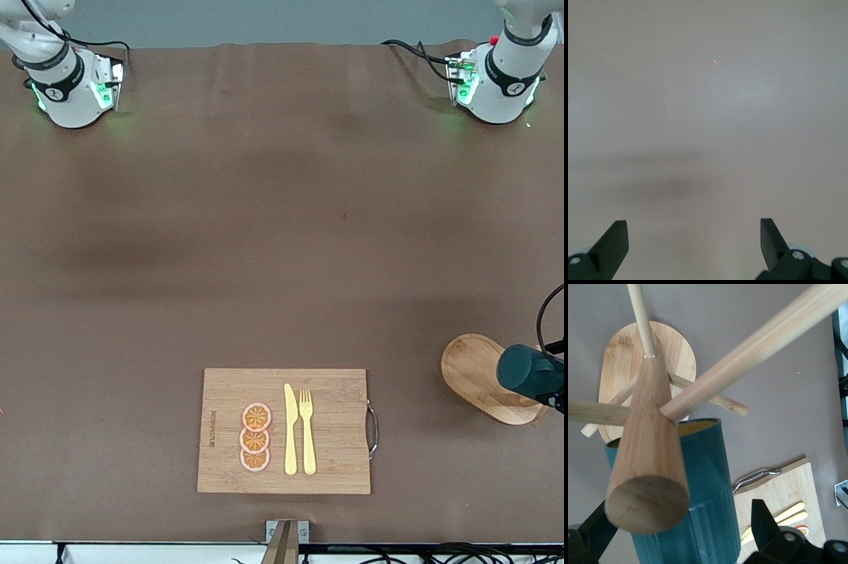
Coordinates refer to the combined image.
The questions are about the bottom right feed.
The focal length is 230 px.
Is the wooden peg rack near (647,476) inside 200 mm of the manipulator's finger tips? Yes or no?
Yes.
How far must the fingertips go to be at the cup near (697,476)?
About 6.2 cm.
